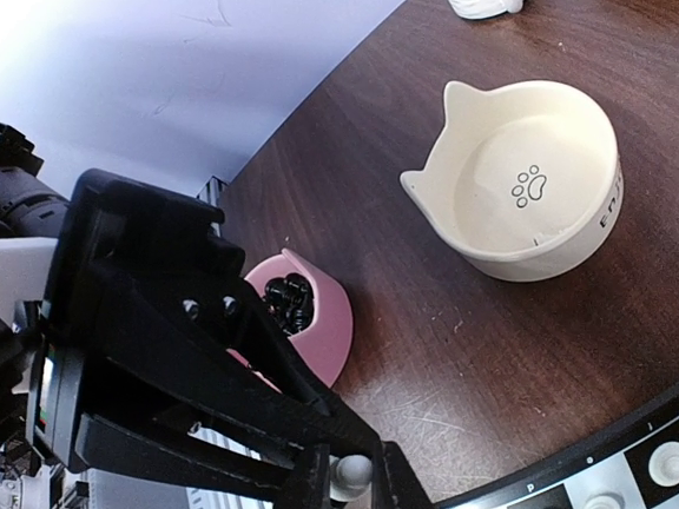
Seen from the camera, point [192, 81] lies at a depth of 510 millimetres.
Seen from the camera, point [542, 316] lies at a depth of 205 millimetres.
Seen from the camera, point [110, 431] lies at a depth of 88 millimetres.
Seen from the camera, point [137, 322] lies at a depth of 87 millimetres.
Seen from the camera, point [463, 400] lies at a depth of 218 millimetres.
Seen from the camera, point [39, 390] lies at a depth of 96 millimetres.
